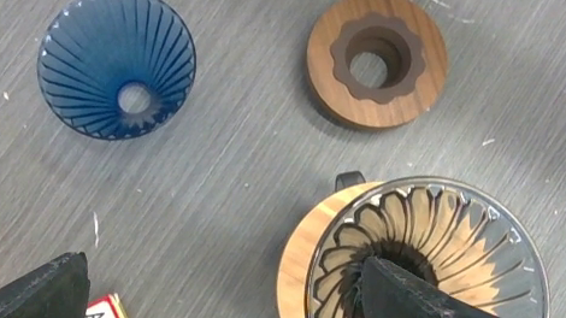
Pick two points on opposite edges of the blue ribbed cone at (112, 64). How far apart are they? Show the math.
Actual span ~ 9.4 cm
Edges: (39, 64), (195, 64)
Apparent span = 195 - 39 = 156 px
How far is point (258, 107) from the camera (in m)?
0.389
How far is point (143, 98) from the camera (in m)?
0.388
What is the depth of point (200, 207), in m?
0.381
